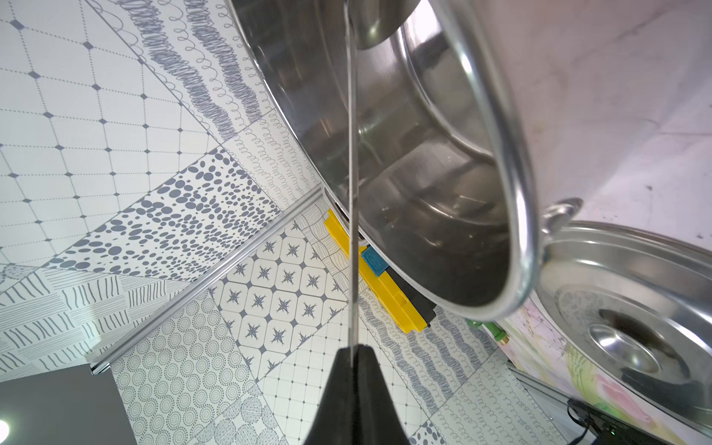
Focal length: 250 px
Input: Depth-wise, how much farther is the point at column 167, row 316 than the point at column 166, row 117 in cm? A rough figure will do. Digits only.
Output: 41
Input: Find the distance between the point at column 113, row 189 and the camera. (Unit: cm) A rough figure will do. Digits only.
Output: 39
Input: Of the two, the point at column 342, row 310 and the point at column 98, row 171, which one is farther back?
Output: point at column 342, row 310
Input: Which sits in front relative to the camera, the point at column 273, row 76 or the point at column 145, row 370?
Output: point at column 273, row 76
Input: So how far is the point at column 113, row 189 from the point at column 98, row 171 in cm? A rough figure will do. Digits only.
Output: 4
